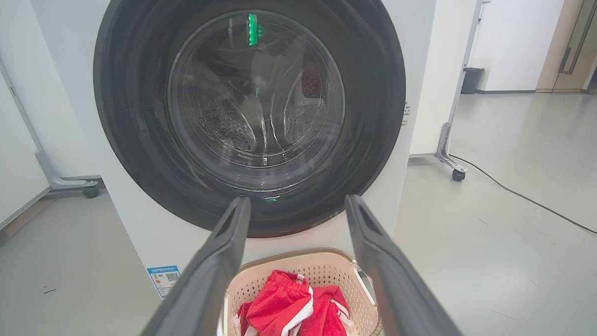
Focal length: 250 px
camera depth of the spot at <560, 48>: 243.1 centimeters
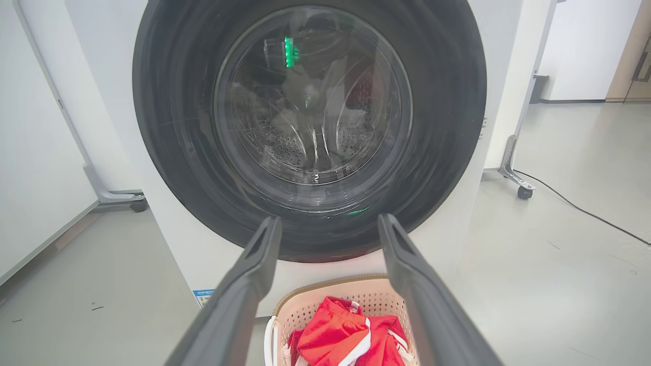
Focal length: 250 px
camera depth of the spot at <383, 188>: 37.8 centimeters
